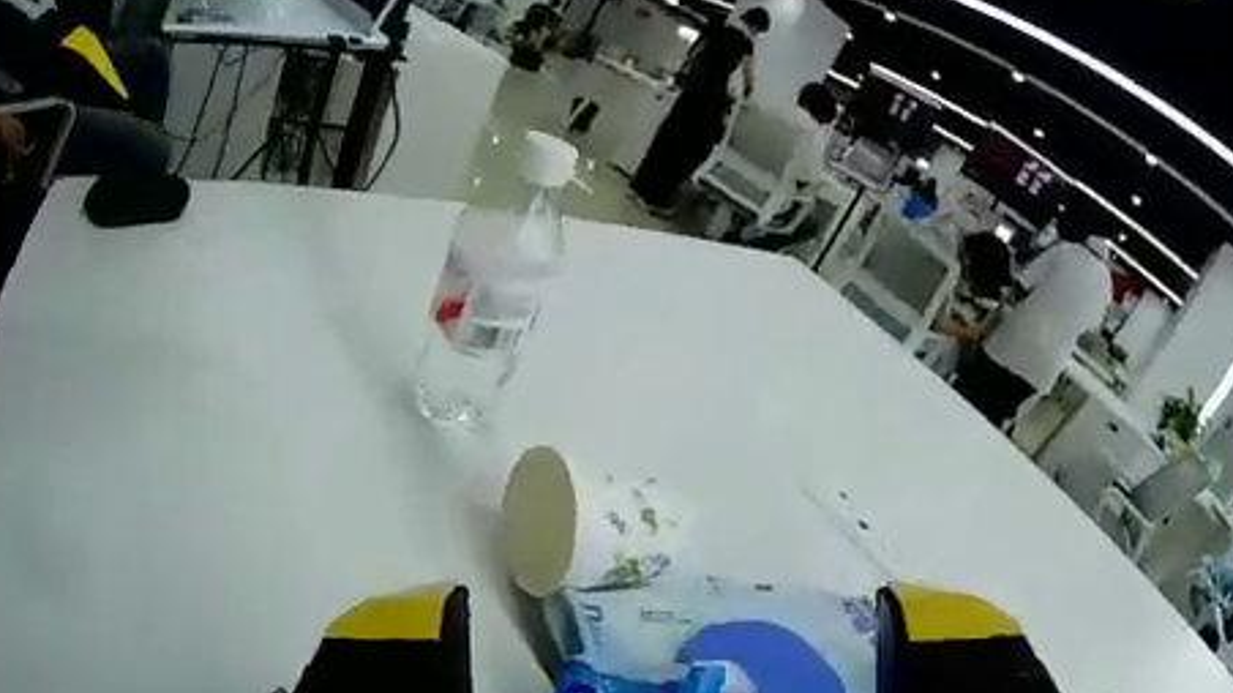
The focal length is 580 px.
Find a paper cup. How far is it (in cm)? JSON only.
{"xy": [585, 530], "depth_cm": 23.4}
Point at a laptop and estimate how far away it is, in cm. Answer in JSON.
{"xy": [342, 6], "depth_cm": 55.0}
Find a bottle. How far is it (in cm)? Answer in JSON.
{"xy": [506, 252], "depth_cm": 27.8}
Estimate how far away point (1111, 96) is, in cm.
352.0
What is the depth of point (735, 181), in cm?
295.0
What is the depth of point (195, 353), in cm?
25.4
